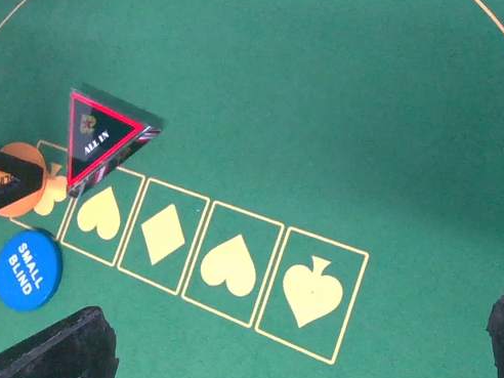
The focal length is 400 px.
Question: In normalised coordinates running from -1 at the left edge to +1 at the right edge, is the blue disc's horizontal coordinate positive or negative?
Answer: Negative.

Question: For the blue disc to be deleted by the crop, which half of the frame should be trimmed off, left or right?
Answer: Left.

